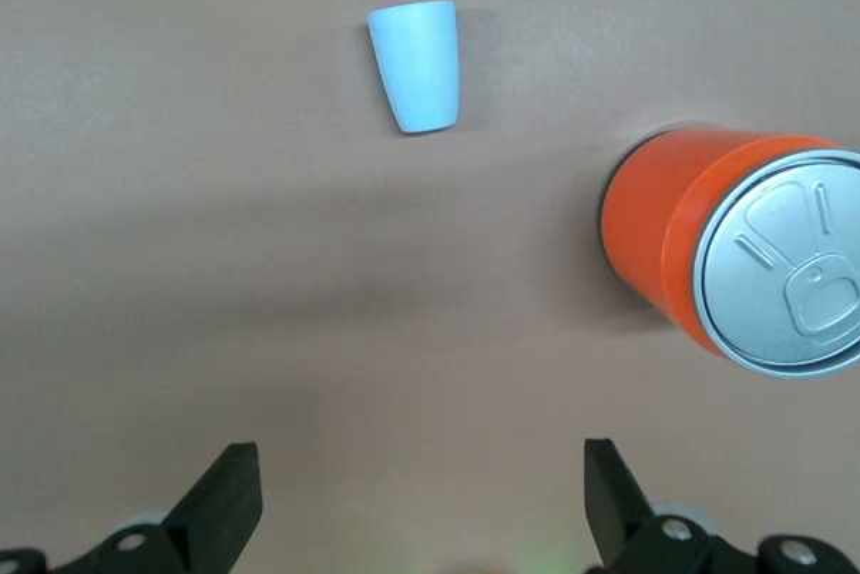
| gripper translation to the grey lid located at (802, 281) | Right: 25.2cm, up: 1.1cm, forward: 21.7cm |
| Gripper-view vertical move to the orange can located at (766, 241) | Up |
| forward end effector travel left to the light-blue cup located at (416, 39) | 32.3cm |
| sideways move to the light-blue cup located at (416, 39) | Left: 2.2cm |
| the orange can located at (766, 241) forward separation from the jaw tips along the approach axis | 21.5cm |
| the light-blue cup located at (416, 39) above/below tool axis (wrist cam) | Up: 19.8cm |
